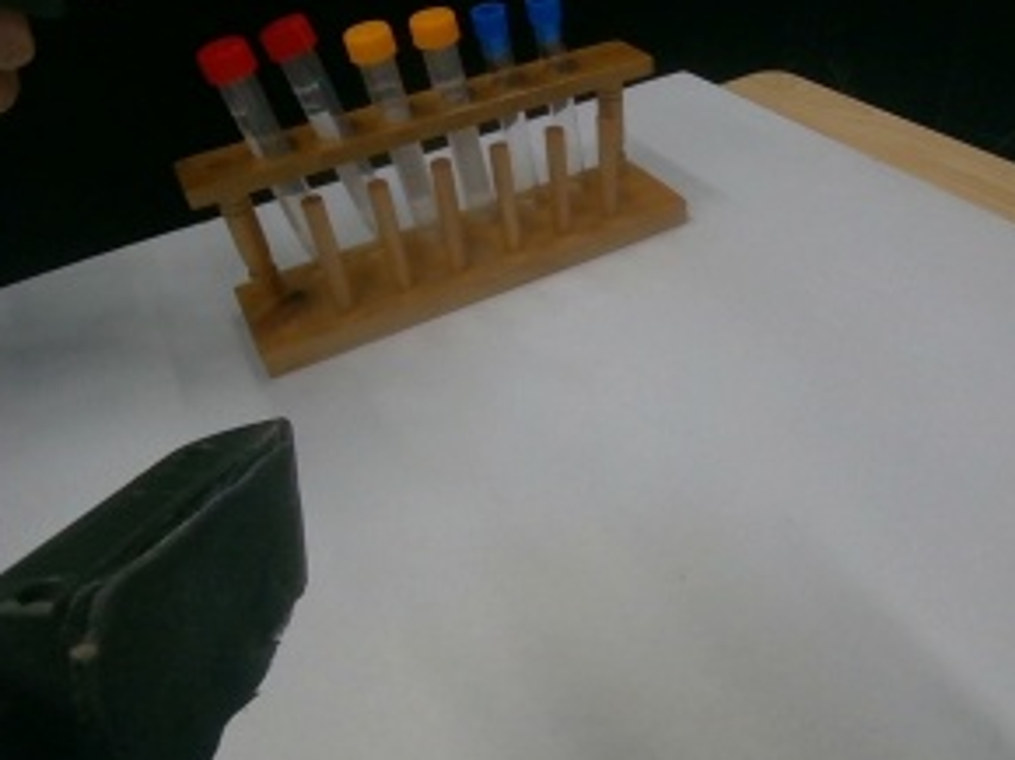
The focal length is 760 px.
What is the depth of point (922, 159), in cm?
51.4
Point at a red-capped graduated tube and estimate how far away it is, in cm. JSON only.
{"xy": [225, 57], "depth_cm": 31.3}
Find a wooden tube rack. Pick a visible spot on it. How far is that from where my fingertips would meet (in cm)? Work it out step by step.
Where the fingertips would meet: at (654, 450), depth: about 11.2 cm
Wooden tube rack: at (362, 292), depth: about 38.3 cm
Ahead = object depth - fingertip depth = 38.3 - 11.2 = 27.1 cm
Right of the fingertips: about -12.6 cm
Down from the fingertips: about -6.3 cm
Total distance = sqrt(ahead^2 + right^2 + down^2) = sqrt(27.1^2 + (-12.6)^2 + (-6.3)^2) = 30.5 cm
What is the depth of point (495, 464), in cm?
31.2
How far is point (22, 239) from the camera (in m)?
0.854
